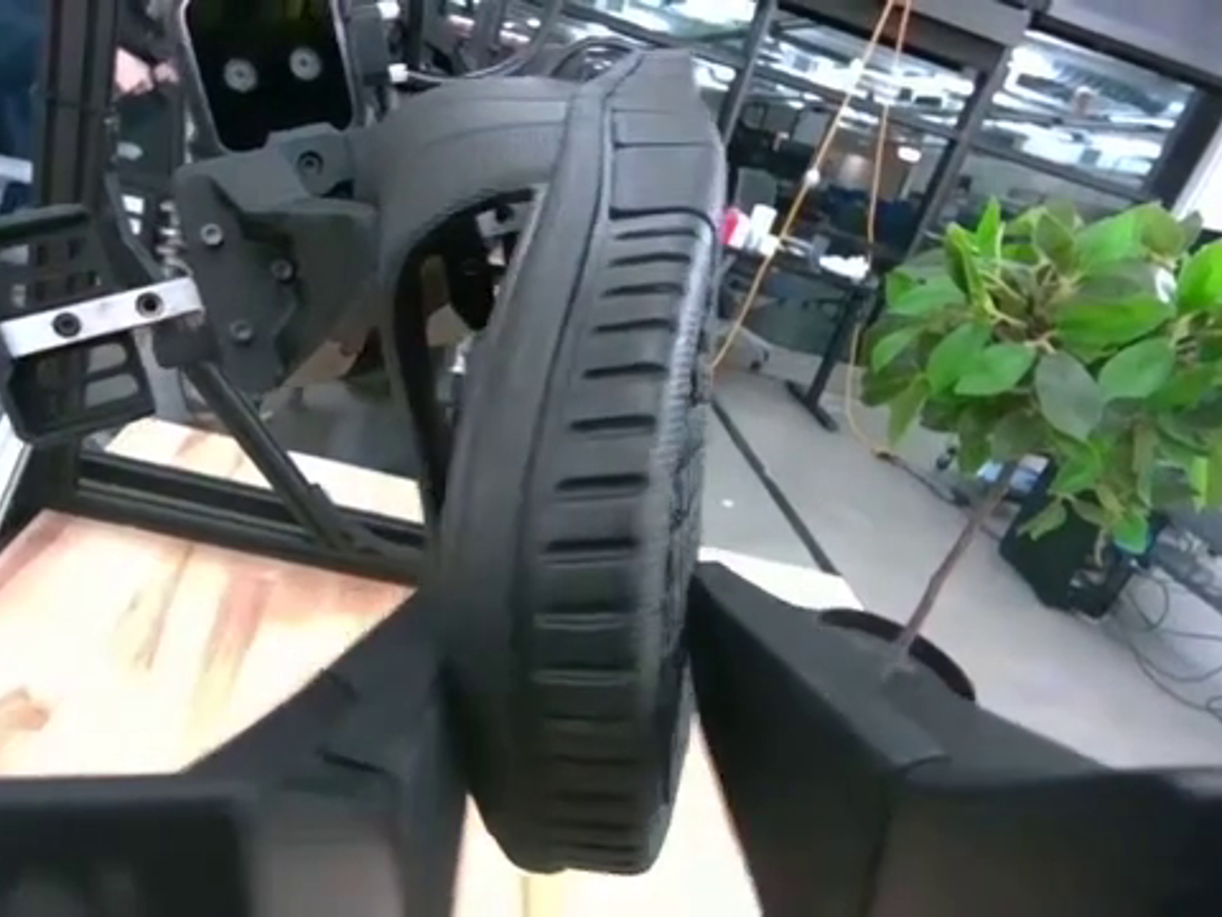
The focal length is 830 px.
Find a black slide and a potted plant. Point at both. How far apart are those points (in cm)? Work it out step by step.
Black slide: at (574, 492), depth ~ 7.9 cm
Potted plant: at (1090, 345), depth ~ 40.9 cm
Difference across the image ~ 28.4 cm
Depth difference = 40.9 - 7.9 = 33.0 cm
Distance = sqrt(difference across the image**2 + depth difference**2) = sqrt(28.4**2 + 33.0**2) = 43.5 cm
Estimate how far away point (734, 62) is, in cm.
434.2
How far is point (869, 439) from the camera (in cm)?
445.0
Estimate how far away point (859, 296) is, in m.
4.501
